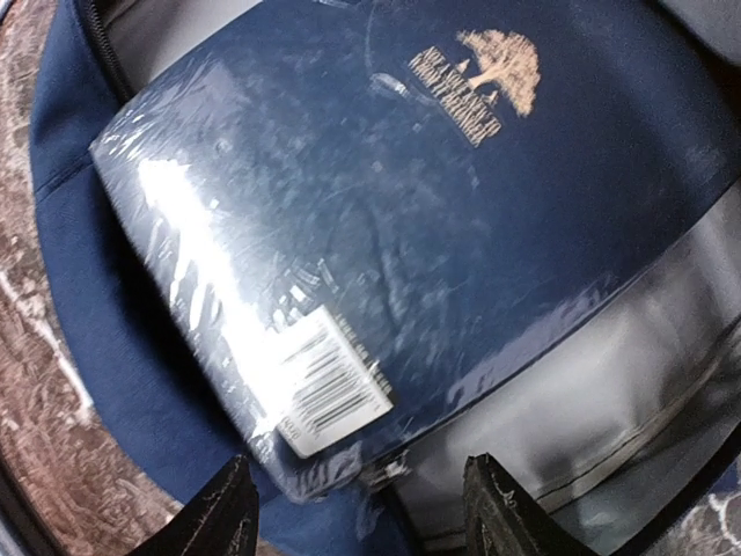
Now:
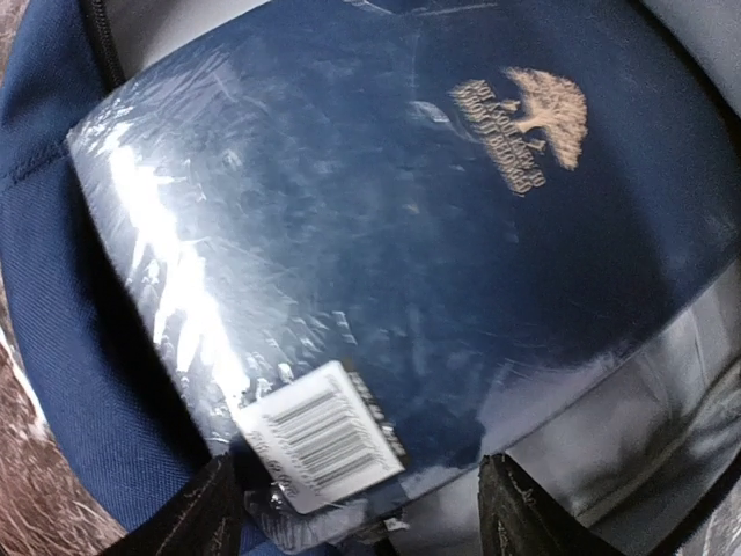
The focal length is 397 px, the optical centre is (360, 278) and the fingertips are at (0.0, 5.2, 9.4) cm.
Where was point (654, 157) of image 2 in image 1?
[612, 91]
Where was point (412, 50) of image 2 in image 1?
[367, 32]
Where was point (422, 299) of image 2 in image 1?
[392, 244]
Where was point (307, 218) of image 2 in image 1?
[288, 185]
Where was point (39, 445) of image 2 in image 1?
[86, 429]
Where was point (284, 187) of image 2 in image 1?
[267, 162]
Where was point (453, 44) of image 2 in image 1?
[404, 20]
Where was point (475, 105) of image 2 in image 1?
[427, 70]
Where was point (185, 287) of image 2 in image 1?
[194, 255]
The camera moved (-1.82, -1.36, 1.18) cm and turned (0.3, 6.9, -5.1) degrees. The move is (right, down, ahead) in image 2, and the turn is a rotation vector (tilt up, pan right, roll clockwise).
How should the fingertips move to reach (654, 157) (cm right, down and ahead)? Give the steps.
In image 1: (612, 91)
Lens distortion: too large to triangulate
Depth ≈ 10.2 cm
Right of the camera ≈ 9.7 cm
Down from the camera ≈ -4.0 cm
From the fingertips = (right, down, depth) - fingertips = (9.7, -4.0, 10.2) - (0.0, 5.2, 9.4) = (9.7, -9.2, 0.8) cm
Between the fingers? no
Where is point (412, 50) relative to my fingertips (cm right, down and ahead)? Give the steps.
In image 1: (367, 32)
Lens distortion: large, but it mostly cancels out here
With the camera's turn undone = (367, 32) rotated by (-0.3, -6.9, 5.1) degrees = (341, 34)
Disparity in x = 341 - 412 = -71 px
Pixels from centre = 341 - 360 = -19 px
Depth = (focal length × move right - pixels from centre × move ahead) / disparity = (397 × (-1.82) - (-19) × 1.18) / (-71) = (-722.54 - (-22.42)) / (-71) = -700.12 / (-71) = 9.9 cm
Right of the camera ≈ 1.5 cm
Down from the camera ≈ -6.4 cm
From the fingertips = (right, down, depth) - fingertips = (1.5, -6.4, 9.9) - (0.0, 5.2, 9.4) = (1.5, -11.6, 0.5) cm
Between the fingers? no
